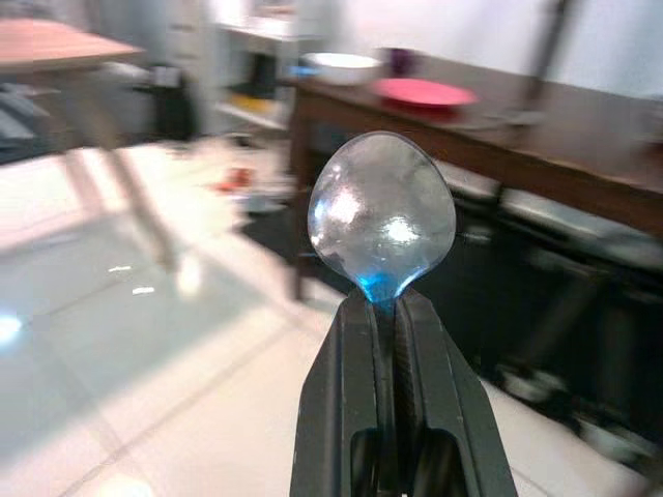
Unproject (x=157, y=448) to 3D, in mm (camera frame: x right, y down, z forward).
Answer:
(-359, 426, 865)

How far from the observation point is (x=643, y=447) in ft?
2.832

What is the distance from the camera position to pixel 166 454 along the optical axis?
858 millimetres

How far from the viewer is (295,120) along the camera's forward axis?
0.940m

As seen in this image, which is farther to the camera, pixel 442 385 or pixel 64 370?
pixel 64 370

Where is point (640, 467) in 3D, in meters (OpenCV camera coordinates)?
(0.614, 0.443, 0.827)

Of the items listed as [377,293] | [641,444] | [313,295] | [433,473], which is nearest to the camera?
[433,473]

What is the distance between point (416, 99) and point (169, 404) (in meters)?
0.854

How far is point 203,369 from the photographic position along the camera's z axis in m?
1.034

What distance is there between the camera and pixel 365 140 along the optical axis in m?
0.141

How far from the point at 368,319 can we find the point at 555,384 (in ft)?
3.641

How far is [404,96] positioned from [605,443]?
2.793 ft

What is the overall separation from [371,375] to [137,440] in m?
0.988

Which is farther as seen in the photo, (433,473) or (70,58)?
(70,58)

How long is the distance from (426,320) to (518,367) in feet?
3.544

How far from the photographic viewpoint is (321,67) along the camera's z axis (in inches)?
36.05

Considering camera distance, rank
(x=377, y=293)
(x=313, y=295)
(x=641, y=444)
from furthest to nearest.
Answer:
(x=313, y=295) → (x=641, y=444) → (x=377, y=293)

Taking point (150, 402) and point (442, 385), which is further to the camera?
point (150, 402)

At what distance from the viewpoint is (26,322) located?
1.151 metres

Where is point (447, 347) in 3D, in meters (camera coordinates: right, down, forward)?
(0.022, 0.020, 0.080)

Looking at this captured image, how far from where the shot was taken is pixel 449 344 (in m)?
0.090

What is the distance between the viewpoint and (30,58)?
2.817ft

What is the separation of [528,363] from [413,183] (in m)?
1.048
